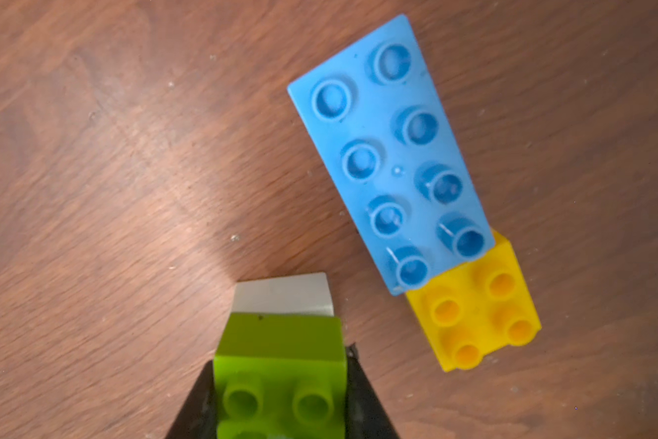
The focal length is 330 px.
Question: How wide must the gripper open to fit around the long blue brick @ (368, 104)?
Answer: approx. 31 millimetres

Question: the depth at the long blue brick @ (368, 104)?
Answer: approx. 80 millimetres

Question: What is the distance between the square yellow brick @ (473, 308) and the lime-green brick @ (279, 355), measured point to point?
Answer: approx. 58 millimetres

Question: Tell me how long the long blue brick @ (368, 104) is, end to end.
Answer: approx. 60 millimetres

